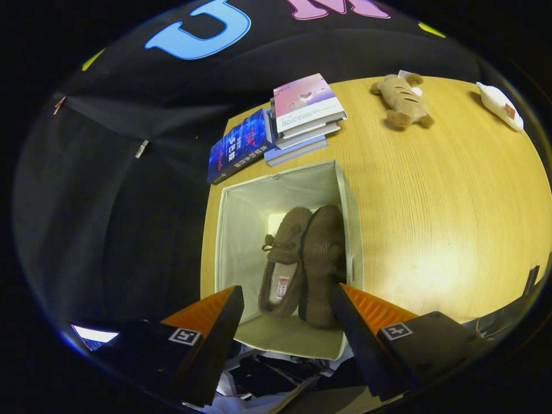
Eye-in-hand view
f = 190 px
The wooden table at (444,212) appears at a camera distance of 24.7 centimetres.
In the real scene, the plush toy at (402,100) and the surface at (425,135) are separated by 10.7 centimetres, point to point.
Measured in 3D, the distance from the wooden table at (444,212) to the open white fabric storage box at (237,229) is 39.3 centimetres.
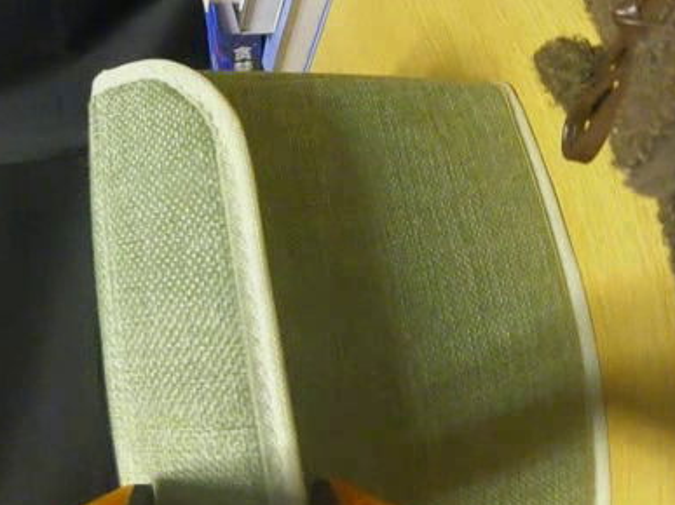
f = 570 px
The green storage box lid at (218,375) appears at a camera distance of 13.5 centimetres.
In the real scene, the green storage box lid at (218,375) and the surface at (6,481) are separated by 102.0 centimetres, point to point.
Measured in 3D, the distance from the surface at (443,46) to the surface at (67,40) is 84.9 centimetres.
